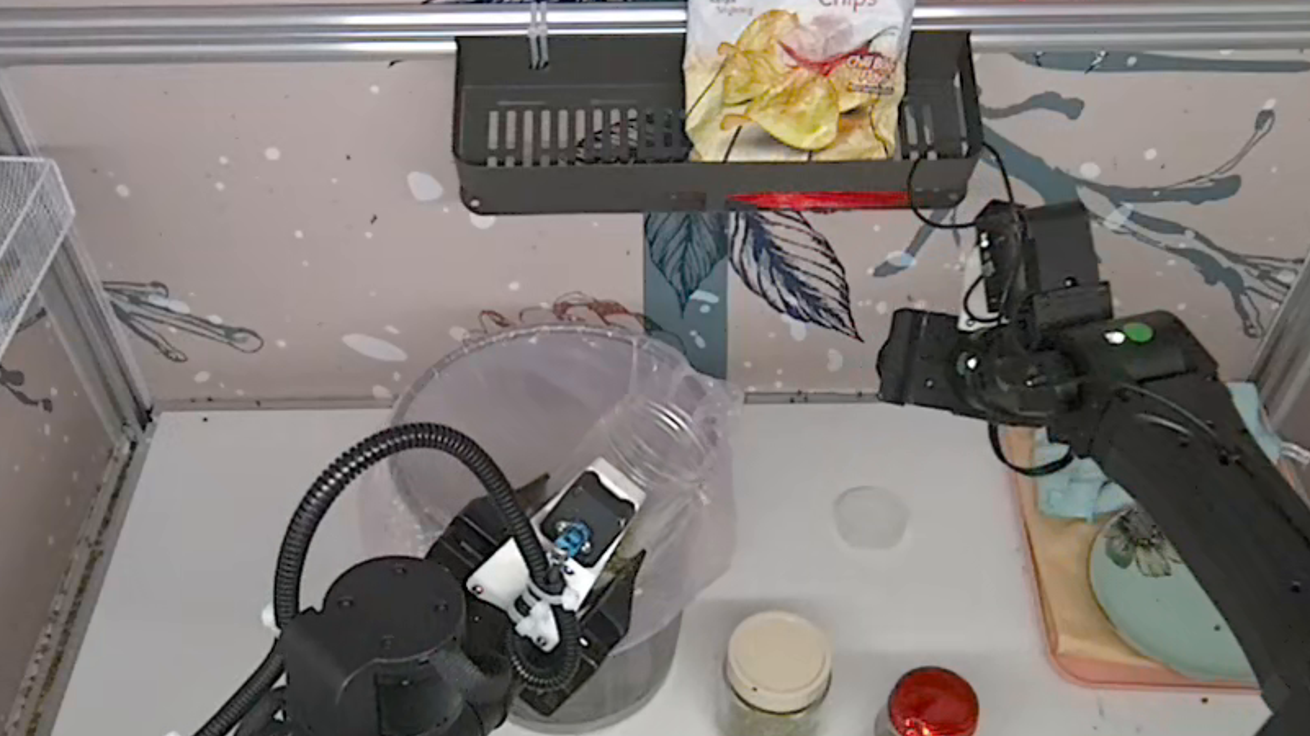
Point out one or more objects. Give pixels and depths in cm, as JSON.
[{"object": "clear plastic jar lid", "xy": [867, 517], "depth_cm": 115.4}, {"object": "jar with red lid", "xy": [928, 713], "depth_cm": 85.5}, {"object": "jar with beige lid", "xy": [776, 661], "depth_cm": 91.0}]
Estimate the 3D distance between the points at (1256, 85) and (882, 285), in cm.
36.5
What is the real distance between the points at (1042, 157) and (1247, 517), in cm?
61.5
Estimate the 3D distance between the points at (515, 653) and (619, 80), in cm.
57.6
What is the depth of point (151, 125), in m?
1.05
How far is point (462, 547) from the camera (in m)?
0.58
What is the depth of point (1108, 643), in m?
1.03
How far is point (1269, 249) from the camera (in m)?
1.15
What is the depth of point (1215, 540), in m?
0.58
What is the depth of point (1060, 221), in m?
0.70
